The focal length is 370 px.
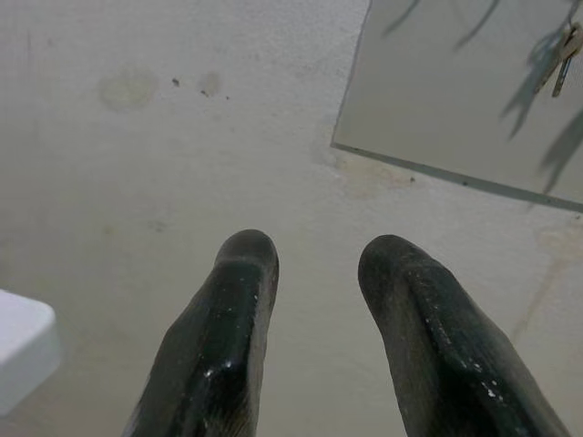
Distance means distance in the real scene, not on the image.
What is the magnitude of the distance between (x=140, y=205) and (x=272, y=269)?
0.48 metres

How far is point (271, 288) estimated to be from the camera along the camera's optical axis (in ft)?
0.28

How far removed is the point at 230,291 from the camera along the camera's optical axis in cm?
6.8

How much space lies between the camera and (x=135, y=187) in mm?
511

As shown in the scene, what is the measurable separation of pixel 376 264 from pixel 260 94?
0.38m

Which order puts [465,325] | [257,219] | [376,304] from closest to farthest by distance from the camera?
1. [465,325]
2. [376,304]
3. [257,219]

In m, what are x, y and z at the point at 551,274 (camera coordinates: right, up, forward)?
(0.300, -0.068, 0.437)

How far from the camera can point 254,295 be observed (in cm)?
6.9

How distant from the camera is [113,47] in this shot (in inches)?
17.70

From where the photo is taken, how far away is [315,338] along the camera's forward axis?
1.748 ft

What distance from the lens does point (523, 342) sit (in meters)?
0.48

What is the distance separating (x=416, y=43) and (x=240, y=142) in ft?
0.73

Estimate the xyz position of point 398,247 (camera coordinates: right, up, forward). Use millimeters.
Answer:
(25, -8, 92)

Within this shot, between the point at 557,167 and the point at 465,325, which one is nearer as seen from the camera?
the point at 465,325

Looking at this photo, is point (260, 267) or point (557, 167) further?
point (557, 167)

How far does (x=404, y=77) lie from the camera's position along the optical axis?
39.0 cm

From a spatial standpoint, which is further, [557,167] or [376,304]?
[557,167]

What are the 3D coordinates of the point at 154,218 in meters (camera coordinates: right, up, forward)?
(-0.200, -0.002, 0.523)

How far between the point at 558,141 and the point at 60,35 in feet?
1.92

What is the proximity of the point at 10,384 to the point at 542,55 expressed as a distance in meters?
0.52

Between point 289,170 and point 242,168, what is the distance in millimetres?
60

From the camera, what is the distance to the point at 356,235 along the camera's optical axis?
0.47 metres

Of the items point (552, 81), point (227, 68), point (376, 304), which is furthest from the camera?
point (227, 68)
